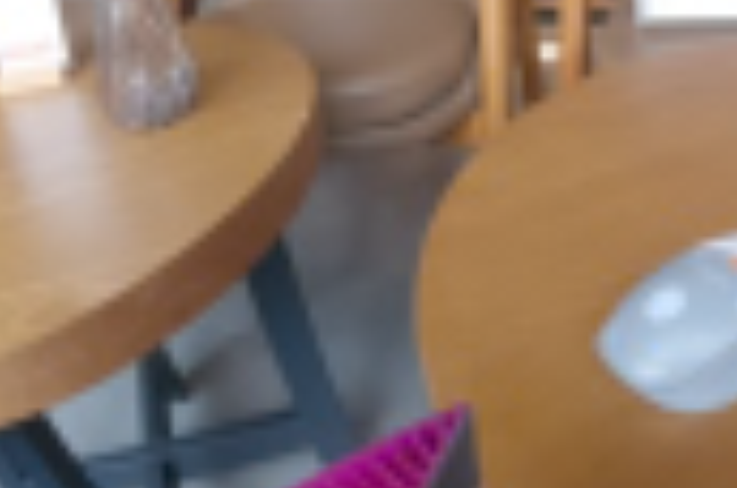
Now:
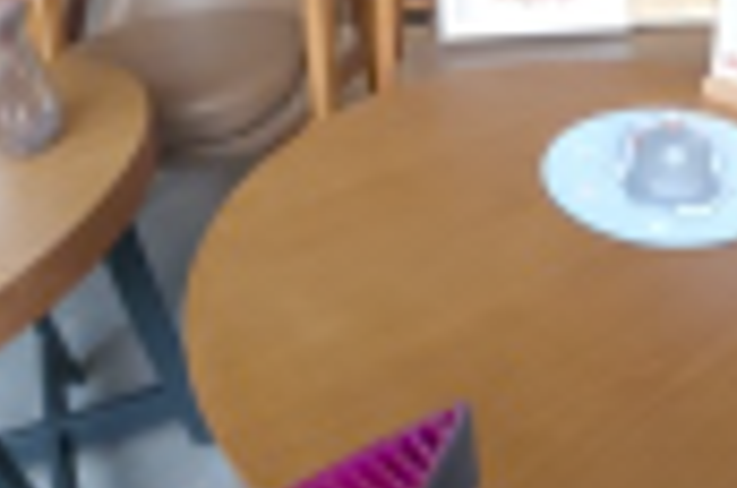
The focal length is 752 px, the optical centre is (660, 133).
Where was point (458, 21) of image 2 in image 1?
[658, 1]
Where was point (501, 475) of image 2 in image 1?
out of view
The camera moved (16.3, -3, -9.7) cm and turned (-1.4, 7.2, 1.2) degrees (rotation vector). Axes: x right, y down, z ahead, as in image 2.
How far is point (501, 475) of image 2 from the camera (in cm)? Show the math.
In image 1: out of view, so can't triangulate
Depth ≈ 34.8 cm
